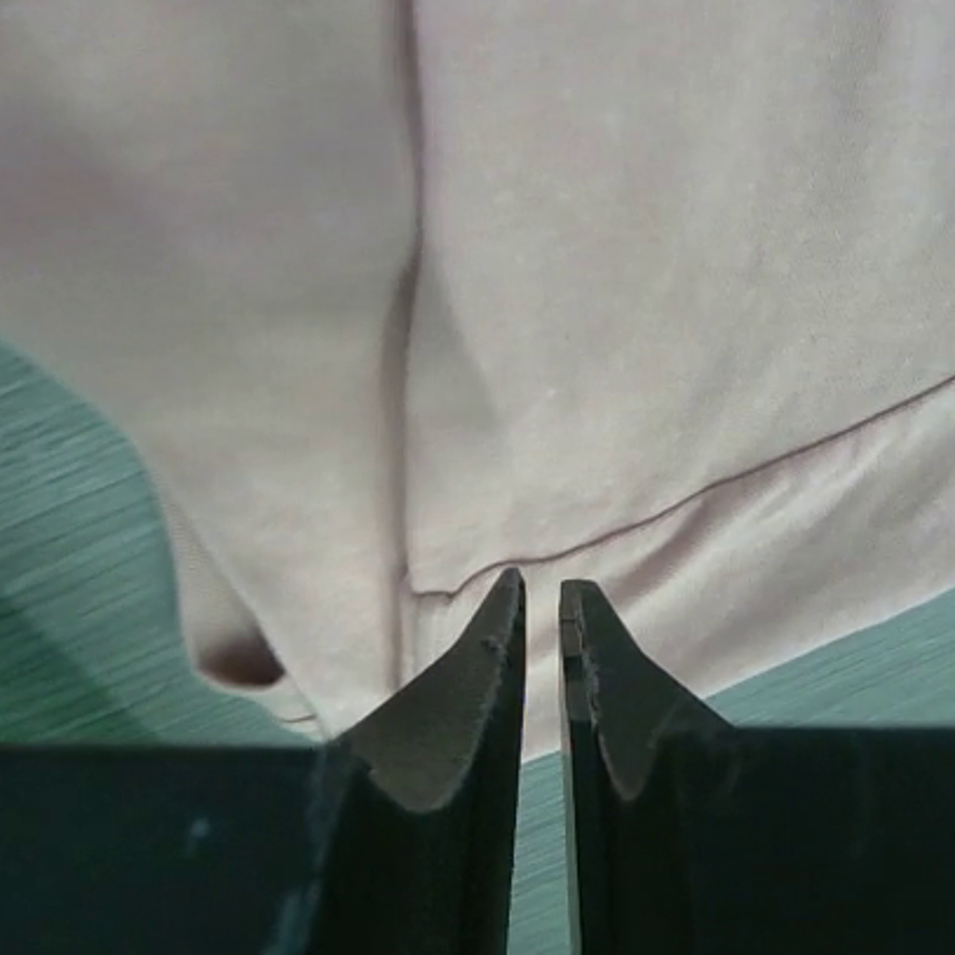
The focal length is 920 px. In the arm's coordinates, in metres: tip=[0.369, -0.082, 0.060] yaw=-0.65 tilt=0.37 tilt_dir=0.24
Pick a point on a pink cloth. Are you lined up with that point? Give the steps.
Pink cloth: pixel (744, 268)
Going straight down, the gripper lands at: (492, 434)
Gap right in the picture: about 0.051 m
Gap up in the picture: about 0.032 m
Picture right, in the arm's axes = (cos(yaw), sin(yaw)) = (cos(-0.65), sin(-0.65)) = (0.796, -0.605)
Picture up, in the arm's axes = (-sin(yaw), cos(yaw)) = (0.605, 0.796)
Move = gap right * picture right + gap up * picture up = 0.051 * (0.796, -0.605) + 0.032 * (0.605, 0.796) = (0.060, -0.005) m
Target = tip + move = (0.369, -0.082) + (0.060, -0.005) = (0.429, -0.087) m
Distance to move = sqrt(0.060^2 + (-0.005)^2) = 0.060 m
Lined up (within 0.02 m)? 0.060 >= 0.02, so no
